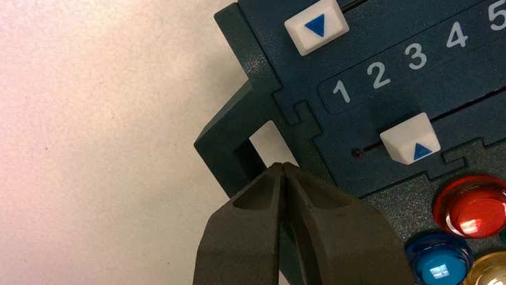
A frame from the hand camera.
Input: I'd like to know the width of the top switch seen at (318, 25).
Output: Roughly 0.018 meters.
